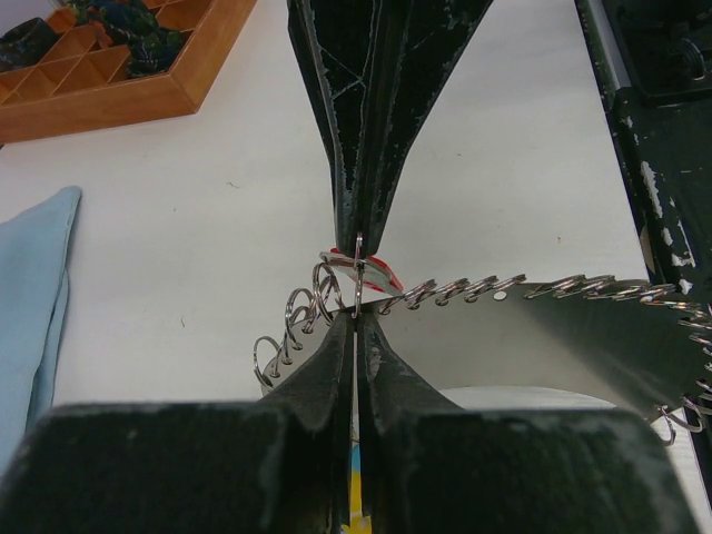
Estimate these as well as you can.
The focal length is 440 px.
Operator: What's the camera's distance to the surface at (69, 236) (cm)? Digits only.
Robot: 41.2
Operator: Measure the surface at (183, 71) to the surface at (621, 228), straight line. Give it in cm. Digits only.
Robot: 43.7
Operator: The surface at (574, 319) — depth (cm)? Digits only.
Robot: 15.7
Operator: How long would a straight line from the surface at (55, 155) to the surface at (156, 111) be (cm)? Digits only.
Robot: 14.5
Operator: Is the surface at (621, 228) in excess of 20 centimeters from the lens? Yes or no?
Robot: yes
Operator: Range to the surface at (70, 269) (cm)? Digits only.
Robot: 38.6
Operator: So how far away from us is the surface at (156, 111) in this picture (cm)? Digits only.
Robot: 48.1
